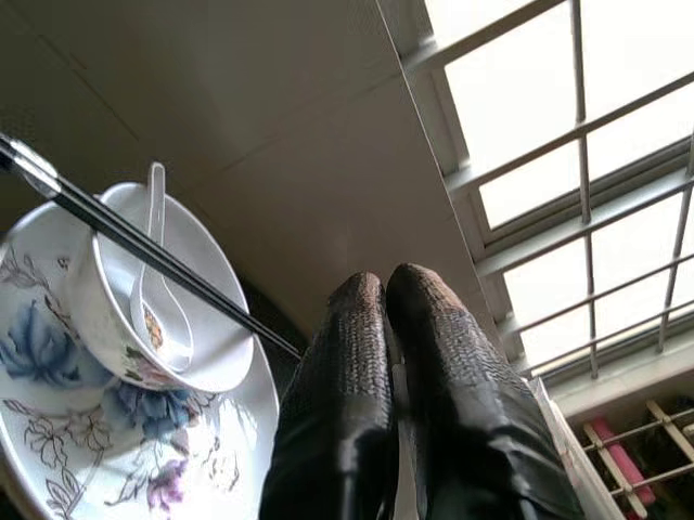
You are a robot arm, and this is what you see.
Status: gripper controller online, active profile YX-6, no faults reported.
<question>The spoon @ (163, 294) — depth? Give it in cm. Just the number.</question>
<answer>26.5</answer>
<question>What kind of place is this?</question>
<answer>Indoors, beside a barred window</answer>
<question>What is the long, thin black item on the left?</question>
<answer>It is a pair of black chopsticks with silver-coloured bands.</answer>
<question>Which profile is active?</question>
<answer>Profile YX-6</answer>
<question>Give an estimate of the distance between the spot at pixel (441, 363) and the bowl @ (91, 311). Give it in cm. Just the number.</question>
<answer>16.9</answer>
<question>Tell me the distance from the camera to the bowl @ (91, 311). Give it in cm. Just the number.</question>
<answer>18.2</answer>
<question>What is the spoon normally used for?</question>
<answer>Eating</answer>
